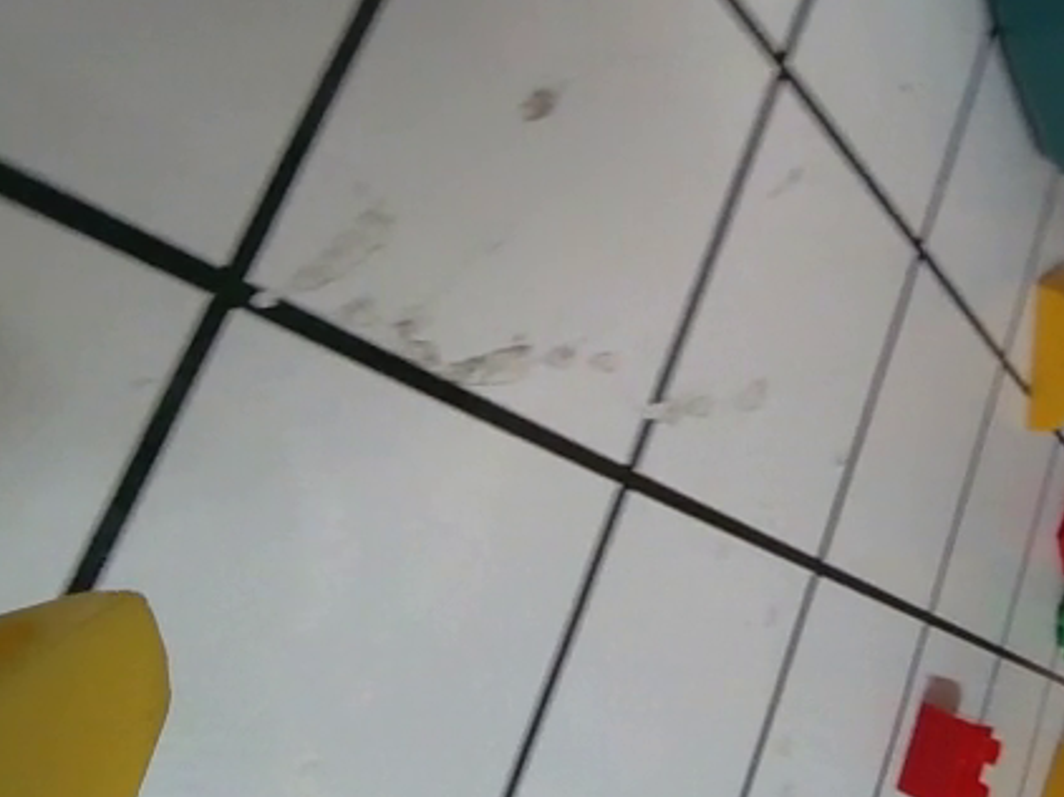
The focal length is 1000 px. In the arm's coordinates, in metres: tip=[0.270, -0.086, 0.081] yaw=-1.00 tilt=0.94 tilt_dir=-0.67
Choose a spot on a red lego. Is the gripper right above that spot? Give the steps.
Red lego: pixel (949, 755)
Spot straight below the gripper: (235, 465)
Offset right in the image ≈ 0.246 m
Offset up in the image ≈ -0.181 m
Image right, in the arm's axes = (cos(yaw), sin(yaw)) = (cos(-1.00), sin(-1.00)) = (0.540, -0.841)
Image up, in the arm's axes = (-sin(yaw), cos(yaw)) = (0.841, 0.540)
Move = offset right × image right + offset up × image up = 0.246 × (0.540, -0.841) + (-0.181) × (0.841, 0.540) = (-0.019, -0.305) m
Goal = tip + move = (0.270, -0.086) + (-0.019, -0.305) = (0.251, -0.391) m
Distance to move = √((-0.019)² + (-0.305)²) = 0.306 m
Lined up (within 0.02 m)? 0.306 ≥ 0.02, so no
